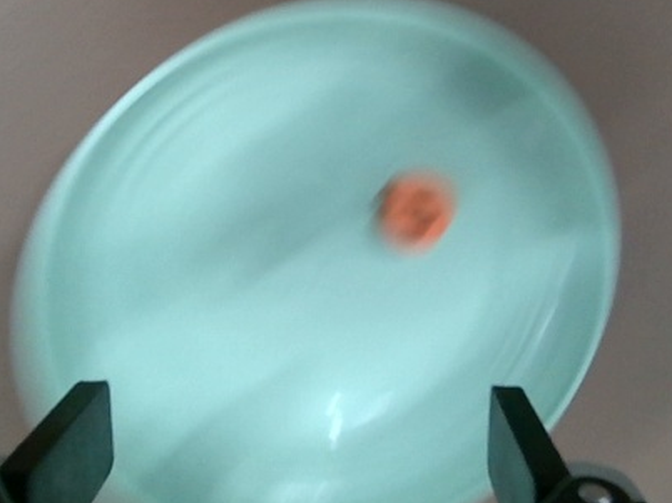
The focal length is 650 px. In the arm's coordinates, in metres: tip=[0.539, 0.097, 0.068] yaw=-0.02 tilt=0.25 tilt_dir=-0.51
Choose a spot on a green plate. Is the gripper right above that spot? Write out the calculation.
Green plate: at (301, 370)
Where the gripper would land: (274, 292)
Error right in the image ~ 0.010 m
Error up in the image ~ -0.032 m
Image right, in the arm's axes = (cos(yaw), sin(yaw)) = (cos(-0.02), sin(-0.02)) = (1.000, -0.020)
Image up, in the arm's axes = (-sin(yaw), cos(yaw)) = (0.020, 1.000)
Move = error right * image right + error up * image up = 0.010 * (1.000, -0.020) + (-0.032) * (0.020, 1.000) = (0.009, -0.032) m
New position = tip + move = (0.539, 0.097) + (0.009, -0.032) = (0.548, 0.065) m
Length of the move = sqrt(0.009**2 + (-0.032)**2) = 0.033 m
Lined up (within 0.02 m)? 0.033 >= 0.02, so no
